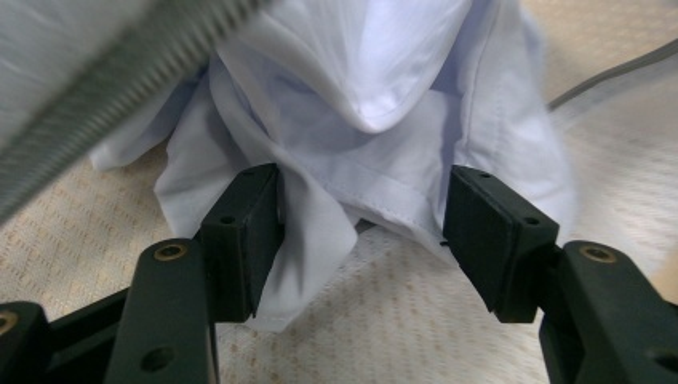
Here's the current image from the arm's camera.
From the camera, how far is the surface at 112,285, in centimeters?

around 9.4cm

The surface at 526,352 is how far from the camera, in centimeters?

around 11.0cm

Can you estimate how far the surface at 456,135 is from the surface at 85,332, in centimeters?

around 11.5cm

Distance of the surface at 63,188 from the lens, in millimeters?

around 103mm

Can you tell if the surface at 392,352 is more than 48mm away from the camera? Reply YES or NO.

YES

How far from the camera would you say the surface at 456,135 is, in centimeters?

around 12.2cm

